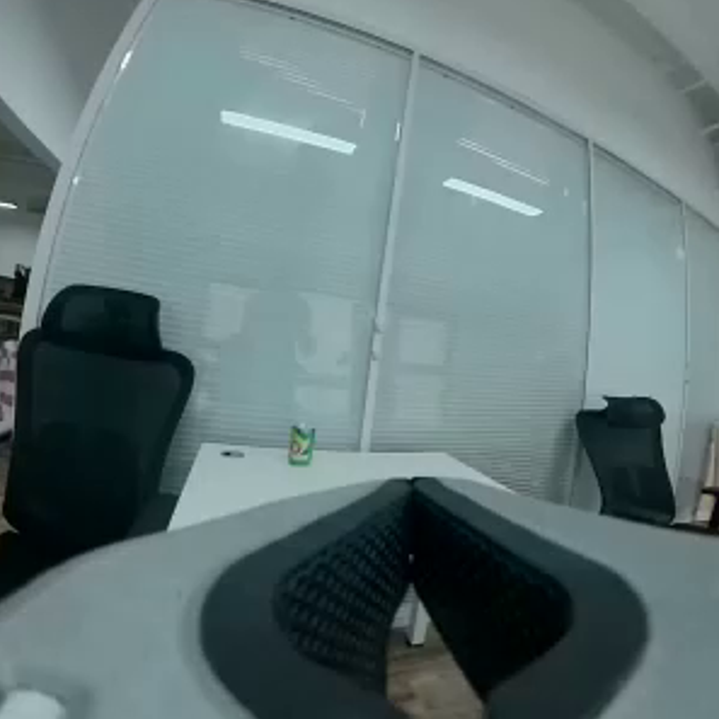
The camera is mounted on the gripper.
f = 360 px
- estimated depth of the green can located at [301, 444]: 915mm
